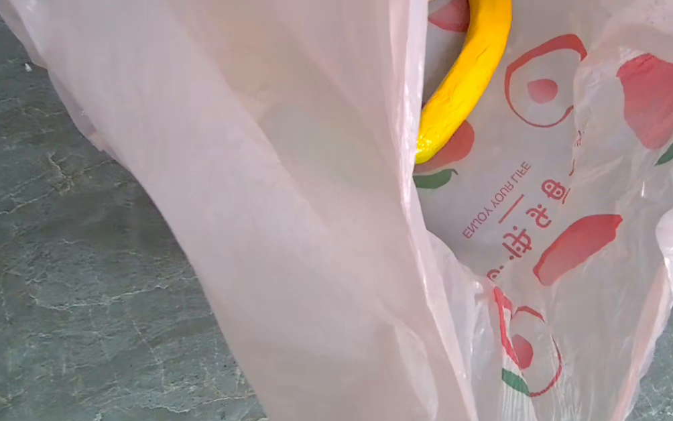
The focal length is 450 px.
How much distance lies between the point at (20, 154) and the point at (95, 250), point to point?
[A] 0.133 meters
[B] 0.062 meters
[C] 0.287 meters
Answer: B
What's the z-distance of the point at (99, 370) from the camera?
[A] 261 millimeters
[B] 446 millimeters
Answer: A
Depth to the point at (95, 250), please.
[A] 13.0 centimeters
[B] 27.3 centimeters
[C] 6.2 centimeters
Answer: B
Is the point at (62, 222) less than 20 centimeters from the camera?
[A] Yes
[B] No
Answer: B
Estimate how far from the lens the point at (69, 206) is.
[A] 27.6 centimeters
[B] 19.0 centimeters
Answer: A
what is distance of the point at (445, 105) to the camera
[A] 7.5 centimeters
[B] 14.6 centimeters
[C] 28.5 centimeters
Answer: C
